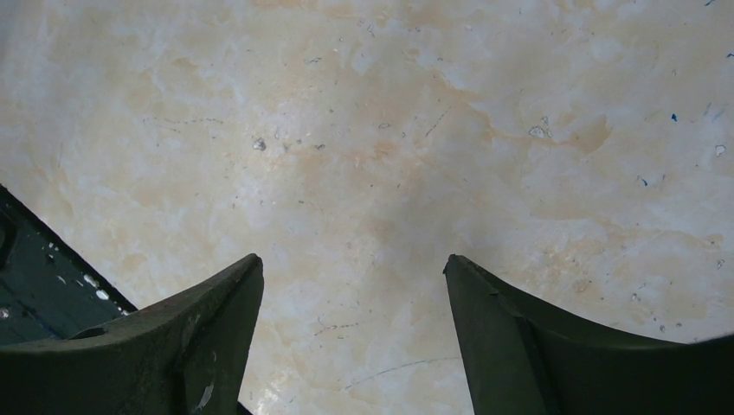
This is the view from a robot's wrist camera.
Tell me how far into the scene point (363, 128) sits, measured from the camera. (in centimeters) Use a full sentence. The depth of point (363, 128) is 22.9 cm.
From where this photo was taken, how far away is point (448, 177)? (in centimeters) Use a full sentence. The camera is separated from point (448, 177) by 21.7 cm.
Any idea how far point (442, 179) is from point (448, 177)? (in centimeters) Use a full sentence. In the real scene, point (442, 179) and point (448, 177) are separated by 0.4 cm, point to point.
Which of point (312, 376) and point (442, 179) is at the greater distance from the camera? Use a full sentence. Between point (312, 376) and point (442, 179), the object deeper in the scene is point (312, 376).
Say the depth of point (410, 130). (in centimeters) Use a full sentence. The z-distance from the camera to point (410, 130) is 22.1 cm.
